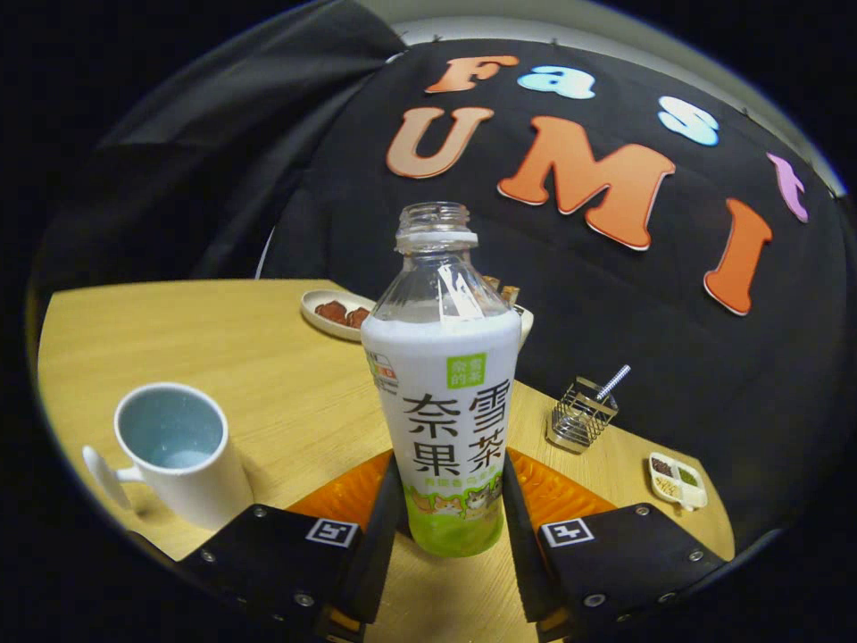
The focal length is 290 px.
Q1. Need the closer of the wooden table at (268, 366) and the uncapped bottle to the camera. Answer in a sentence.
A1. The uncapped bottle is closest.

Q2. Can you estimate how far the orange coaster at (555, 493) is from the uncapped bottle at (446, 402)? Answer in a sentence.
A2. That's roughly 6.5 centimeters.

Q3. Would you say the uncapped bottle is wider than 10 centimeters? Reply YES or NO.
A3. NO

